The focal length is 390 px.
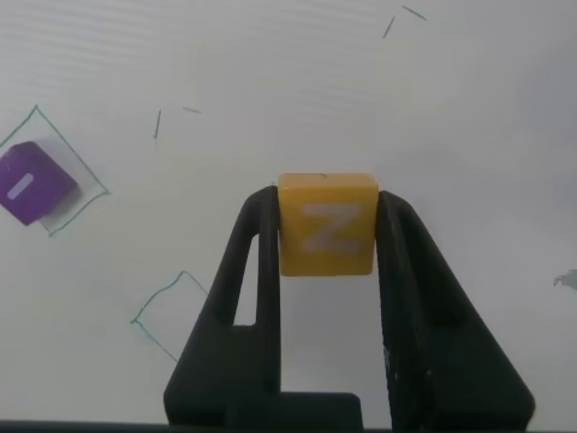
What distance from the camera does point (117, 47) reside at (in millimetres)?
182

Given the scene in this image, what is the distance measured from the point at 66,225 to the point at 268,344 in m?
0.18

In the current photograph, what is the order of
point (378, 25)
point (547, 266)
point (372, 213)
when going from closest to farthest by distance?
point (372, 213)
point (378, 25)
point (547, 266)

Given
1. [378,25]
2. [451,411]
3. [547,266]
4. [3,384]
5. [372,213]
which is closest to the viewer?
[451,411]

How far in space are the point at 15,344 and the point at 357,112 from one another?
0.24m

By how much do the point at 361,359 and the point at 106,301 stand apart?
0.16 meters

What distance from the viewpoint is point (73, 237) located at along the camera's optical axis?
0.21 meters

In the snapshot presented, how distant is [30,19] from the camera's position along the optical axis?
178 millimetres

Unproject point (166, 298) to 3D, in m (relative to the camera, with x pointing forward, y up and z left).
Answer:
(0.226, -0.048, 0.070)

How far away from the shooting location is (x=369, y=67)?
7.27 inches

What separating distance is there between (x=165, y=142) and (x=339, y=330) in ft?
0.47

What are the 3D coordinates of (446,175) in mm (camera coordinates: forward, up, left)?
(201, 22, -82)

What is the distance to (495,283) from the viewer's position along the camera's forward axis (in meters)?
0.22

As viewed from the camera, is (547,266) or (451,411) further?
(547,266)

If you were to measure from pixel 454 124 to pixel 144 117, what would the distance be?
153mm

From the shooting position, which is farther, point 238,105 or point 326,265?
point 238,105

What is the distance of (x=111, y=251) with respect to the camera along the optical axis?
8.52 inches

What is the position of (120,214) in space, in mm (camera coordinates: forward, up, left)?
(209, 1, 89)

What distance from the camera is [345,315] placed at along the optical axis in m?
0.23

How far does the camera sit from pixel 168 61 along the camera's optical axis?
0.18 m

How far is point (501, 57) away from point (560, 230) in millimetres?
101

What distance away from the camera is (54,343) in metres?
0.24

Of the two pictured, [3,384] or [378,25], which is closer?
[378,25]
